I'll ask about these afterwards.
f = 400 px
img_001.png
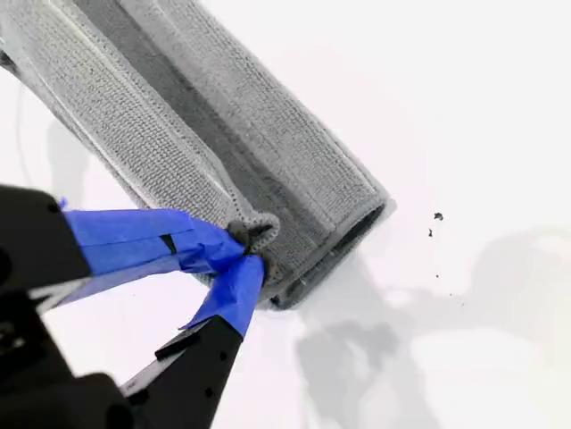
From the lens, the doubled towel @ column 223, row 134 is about 7.4 in away.
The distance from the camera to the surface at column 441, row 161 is 6.9 in.
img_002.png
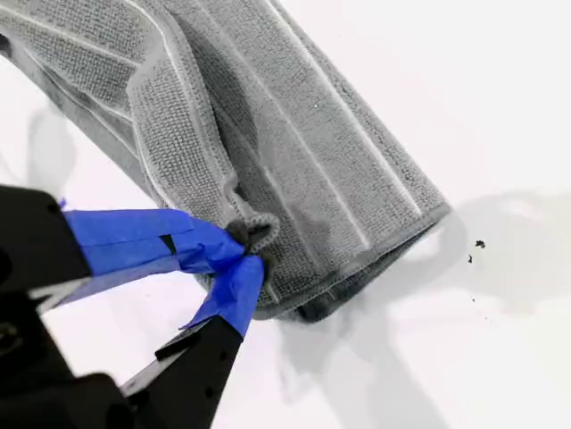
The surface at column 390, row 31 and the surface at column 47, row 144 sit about 10.3 in from each other.
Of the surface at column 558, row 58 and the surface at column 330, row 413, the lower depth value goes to the surface at column 558, row 58.
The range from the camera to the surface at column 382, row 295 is 8.1 in.
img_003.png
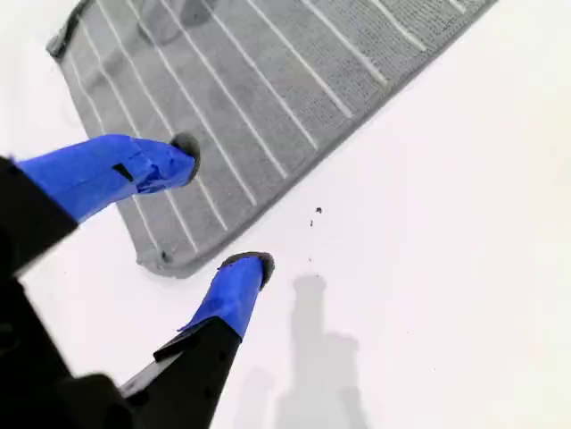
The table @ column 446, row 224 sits 7.1 in from the camera.
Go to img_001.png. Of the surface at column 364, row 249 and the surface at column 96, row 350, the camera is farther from the surface at column 96, row 350.
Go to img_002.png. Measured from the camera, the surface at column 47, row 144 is 12.0 in away.
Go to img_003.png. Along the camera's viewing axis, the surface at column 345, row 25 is 8.7 in out.
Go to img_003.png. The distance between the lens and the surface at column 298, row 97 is 9.0 in.
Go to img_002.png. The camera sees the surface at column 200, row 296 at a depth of 10.4 in.
